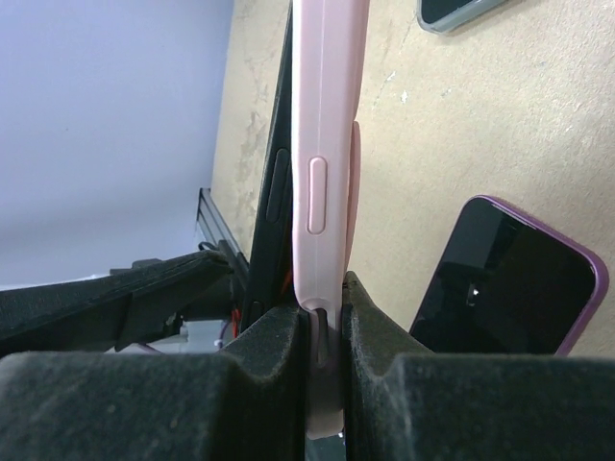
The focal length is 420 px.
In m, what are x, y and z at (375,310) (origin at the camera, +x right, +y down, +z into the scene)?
(0.017, 0.020, 0.105)

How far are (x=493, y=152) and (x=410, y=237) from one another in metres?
0.070

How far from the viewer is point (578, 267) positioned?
0.144 meters

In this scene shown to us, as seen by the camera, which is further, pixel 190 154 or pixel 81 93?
pixel 190 154

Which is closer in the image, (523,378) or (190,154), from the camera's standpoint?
(523,378)

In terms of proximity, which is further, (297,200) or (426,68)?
(426,68)

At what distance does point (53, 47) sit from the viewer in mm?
596

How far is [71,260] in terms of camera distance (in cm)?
72.3

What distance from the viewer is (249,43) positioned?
54.6 cm

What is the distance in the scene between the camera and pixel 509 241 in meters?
0.171

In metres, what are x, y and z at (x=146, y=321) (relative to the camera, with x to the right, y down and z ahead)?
(-0.061, 0.035, 0.161)

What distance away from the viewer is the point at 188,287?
0.158 meters

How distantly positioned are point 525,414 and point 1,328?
143 mm

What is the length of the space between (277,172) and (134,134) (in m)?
0.651

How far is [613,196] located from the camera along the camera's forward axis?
0.140 metres

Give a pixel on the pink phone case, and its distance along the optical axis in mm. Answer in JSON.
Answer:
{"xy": [328, 144], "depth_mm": 84}

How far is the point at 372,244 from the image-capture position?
276 mm
